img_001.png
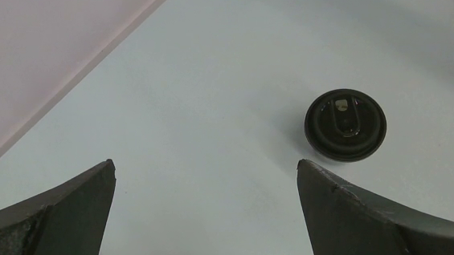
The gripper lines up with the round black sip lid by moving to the right.
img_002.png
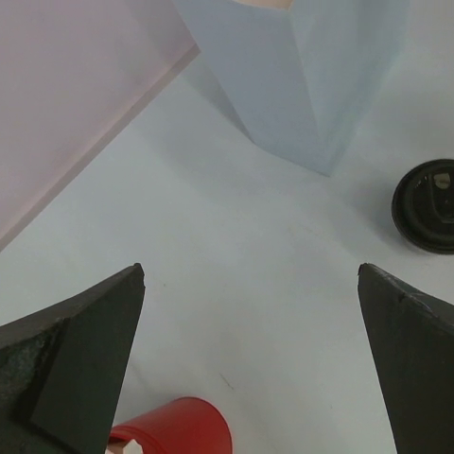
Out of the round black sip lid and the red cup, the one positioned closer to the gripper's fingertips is the round black sip lid.
